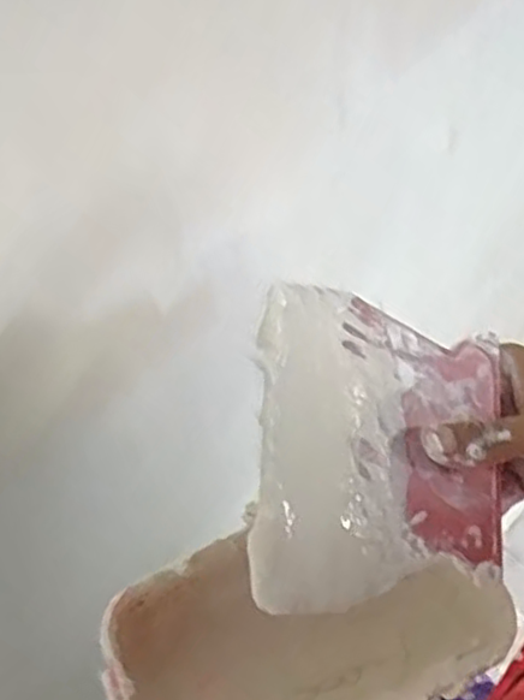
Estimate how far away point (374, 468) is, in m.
0.318
